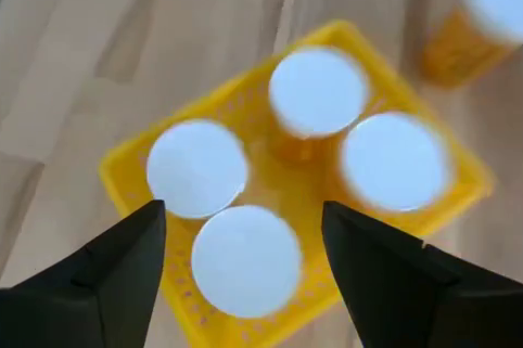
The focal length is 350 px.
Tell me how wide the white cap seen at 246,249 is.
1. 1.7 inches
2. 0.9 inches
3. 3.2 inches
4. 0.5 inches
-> 1
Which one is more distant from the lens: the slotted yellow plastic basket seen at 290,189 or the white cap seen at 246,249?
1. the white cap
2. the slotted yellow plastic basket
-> 2
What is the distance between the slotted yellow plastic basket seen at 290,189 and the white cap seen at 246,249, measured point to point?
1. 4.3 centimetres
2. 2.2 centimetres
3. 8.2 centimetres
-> 3
